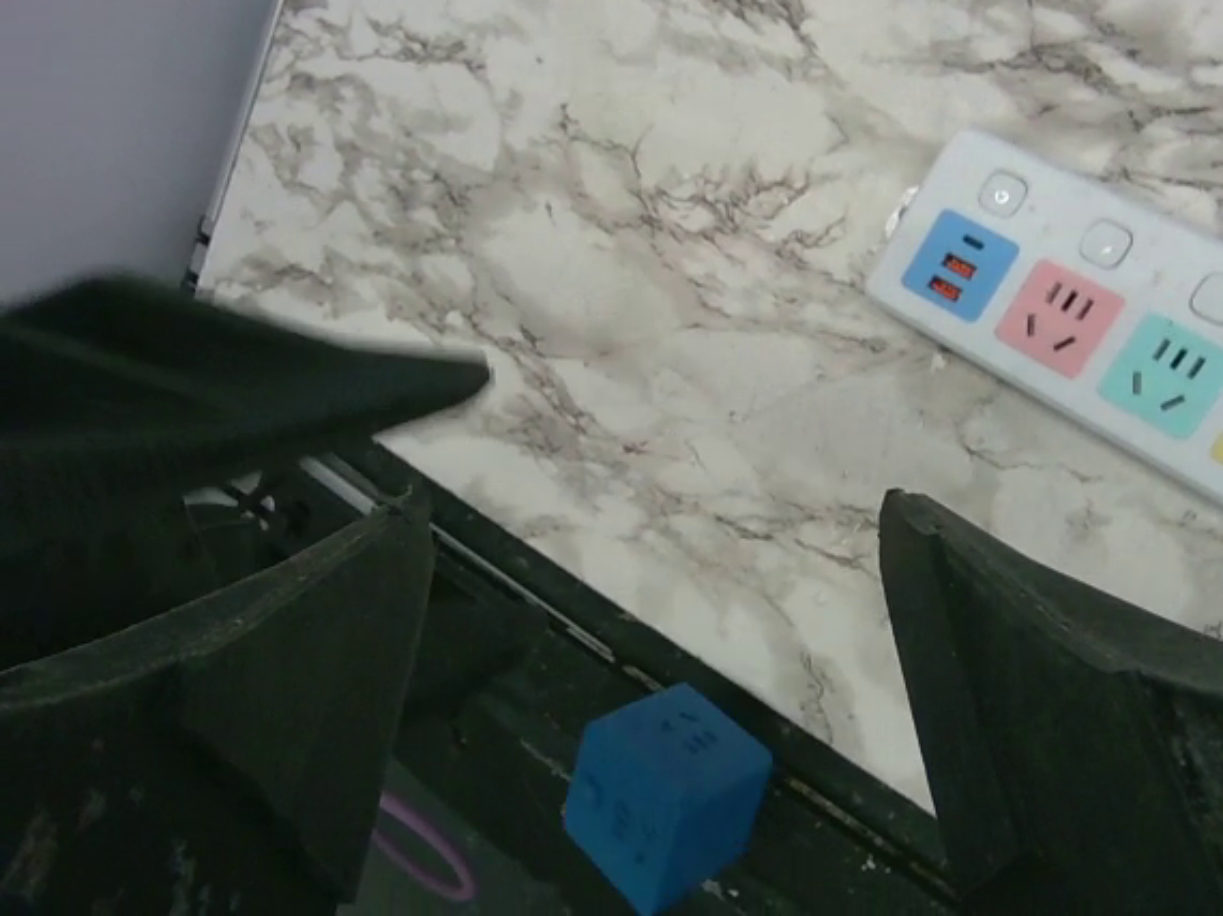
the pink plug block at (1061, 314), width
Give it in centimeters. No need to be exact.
3 cm

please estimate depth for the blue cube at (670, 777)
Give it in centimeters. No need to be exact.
32 cm

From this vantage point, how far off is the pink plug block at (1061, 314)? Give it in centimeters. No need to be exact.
31 cm

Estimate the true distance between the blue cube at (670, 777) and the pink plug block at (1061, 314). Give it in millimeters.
230 mm

